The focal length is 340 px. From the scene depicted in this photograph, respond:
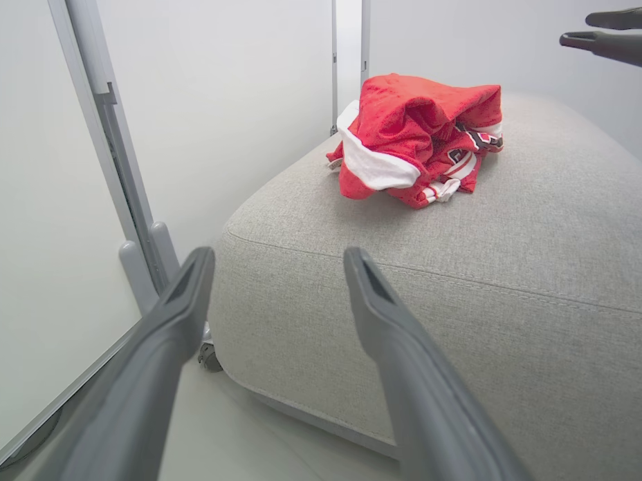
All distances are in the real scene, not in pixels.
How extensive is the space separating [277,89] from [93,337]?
33.41 inches

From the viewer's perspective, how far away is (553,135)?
1.769 feet

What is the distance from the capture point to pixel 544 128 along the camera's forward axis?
1.889 feet

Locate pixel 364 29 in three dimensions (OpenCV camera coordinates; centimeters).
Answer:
(17.9, -87.2, 138.2)

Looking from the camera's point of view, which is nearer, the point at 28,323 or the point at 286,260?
the point at 286,260

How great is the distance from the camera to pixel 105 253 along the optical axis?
1.800ft

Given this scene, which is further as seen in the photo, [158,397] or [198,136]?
[198,136]

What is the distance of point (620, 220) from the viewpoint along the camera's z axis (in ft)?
1.092

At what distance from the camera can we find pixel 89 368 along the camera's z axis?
0.548m

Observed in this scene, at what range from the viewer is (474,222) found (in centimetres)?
34.6

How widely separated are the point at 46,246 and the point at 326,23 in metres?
1.309

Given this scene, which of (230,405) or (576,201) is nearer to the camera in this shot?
(576,201)

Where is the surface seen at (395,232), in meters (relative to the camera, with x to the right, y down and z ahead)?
(0.075, -0.008, 0.352)

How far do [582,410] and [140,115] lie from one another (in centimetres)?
70.9

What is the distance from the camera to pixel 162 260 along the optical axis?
0.675 m

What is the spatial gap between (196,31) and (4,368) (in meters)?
0.687

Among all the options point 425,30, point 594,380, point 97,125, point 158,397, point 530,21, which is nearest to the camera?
point 158,397

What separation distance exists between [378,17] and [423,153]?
128.8cm

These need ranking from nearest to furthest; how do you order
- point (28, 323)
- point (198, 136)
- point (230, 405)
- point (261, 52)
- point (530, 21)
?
point (28, 323), point (230, 405), point (198, 136), point (261, 52), point (530, 21)

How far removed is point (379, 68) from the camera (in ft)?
4.714

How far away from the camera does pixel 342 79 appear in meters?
1.525

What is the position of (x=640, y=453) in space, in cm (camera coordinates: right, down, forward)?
(25.7, 17.1, 28.1)

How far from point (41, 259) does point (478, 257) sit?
21.98 inches
